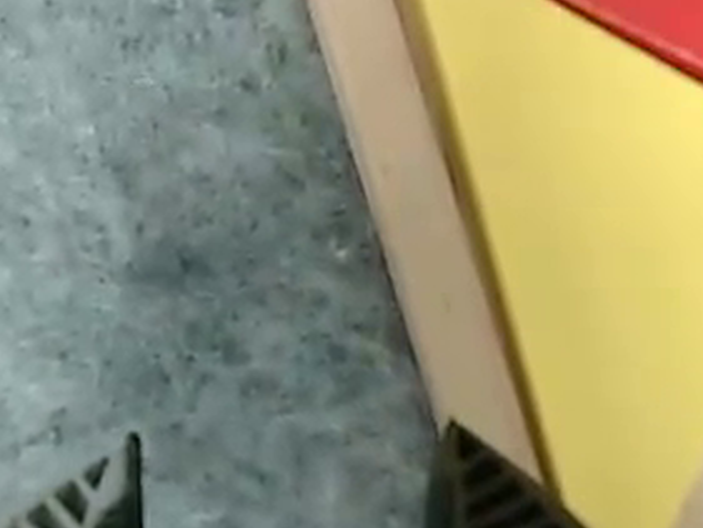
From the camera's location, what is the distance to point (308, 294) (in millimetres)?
146

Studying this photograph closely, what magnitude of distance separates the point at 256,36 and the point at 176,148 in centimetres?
1.8

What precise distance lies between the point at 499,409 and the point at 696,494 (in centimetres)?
2.8

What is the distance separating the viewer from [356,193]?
147 mm

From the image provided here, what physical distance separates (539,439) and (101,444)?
0.056 meters

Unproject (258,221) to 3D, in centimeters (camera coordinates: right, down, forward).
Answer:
(-1.2, -0.6, 14.6)

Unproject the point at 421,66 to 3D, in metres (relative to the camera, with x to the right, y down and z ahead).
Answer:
(0.009, -0.025, 0.148)

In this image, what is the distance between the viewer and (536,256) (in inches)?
5.66

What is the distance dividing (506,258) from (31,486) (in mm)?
67

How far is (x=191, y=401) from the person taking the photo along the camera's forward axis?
0.145 m

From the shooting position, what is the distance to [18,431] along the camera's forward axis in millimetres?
144

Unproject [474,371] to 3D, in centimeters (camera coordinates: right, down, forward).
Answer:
(1.5, 1.4, 14.4)

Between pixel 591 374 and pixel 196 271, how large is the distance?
52 millimetres

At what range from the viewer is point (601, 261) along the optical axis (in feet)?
0.472

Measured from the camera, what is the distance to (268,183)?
147mm

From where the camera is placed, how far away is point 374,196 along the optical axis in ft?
0.478

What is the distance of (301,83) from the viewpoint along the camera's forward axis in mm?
148

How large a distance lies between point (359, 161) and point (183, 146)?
2.3 cm
